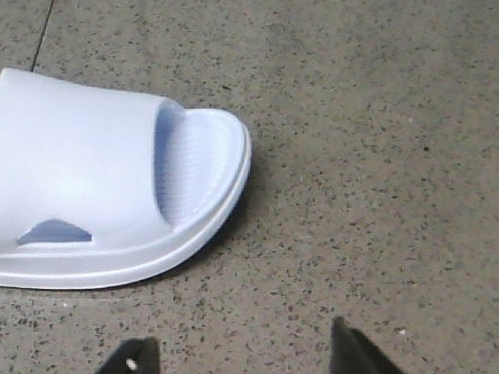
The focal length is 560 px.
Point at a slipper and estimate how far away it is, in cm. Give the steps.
Pixel: (57, 184)
Endpoints: (47, 286), (64, 82)
Span in pixels = √((64 - 47)² + (286 - 82)²) = 205 px
Physical span ≈ 9.8 cm
Distance = focal length · physical span / span in pixels = 560 · 9.8 / 205 = 26.8 cm
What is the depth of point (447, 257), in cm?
27.8
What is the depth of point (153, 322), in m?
0.26
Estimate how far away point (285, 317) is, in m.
0.26
